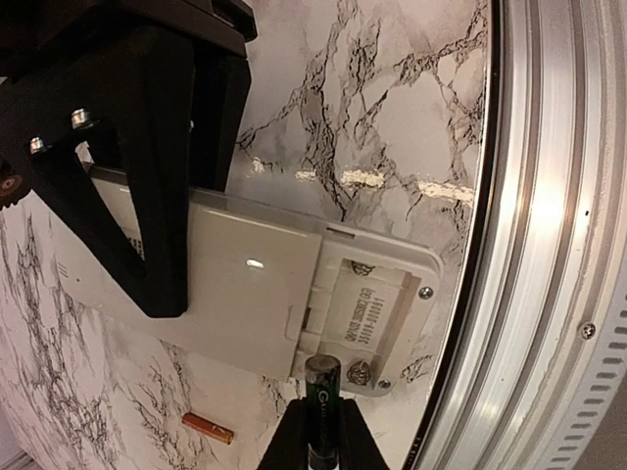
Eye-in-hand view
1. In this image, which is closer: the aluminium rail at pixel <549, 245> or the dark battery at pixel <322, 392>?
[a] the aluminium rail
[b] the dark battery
b
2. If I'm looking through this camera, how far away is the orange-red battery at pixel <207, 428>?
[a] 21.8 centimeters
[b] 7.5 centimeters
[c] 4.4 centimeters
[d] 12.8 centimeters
a
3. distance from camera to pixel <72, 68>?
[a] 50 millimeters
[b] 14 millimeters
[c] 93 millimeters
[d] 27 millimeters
a
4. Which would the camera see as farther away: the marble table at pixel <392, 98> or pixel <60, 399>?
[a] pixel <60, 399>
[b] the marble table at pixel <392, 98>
a
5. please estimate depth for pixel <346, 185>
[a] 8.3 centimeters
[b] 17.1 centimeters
b
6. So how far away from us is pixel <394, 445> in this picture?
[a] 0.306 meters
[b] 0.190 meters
b
